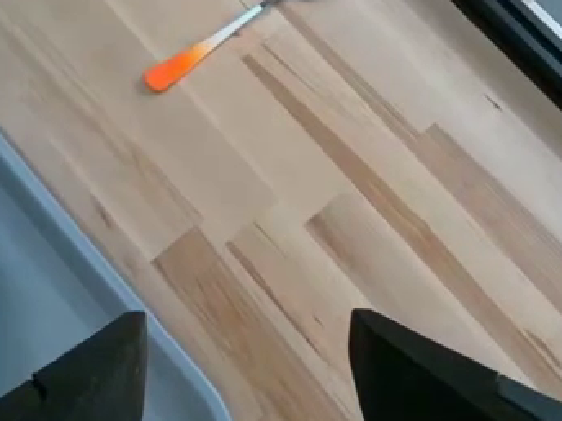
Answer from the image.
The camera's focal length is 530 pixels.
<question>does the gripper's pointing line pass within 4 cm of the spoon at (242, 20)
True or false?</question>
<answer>False.</answer>
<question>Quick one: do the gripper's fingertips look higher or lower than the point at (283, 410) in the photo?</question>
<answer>Higher.</answer>
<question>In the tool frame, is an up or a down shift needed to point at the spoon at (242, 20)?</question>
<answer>Up.</answer>
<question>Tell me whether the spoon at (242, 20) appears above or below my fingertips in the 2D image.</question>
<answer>Above.</answer>
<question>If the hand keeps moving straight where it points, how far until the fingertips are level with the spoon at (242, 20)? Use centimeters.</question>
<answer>30.2 cm.</answer>
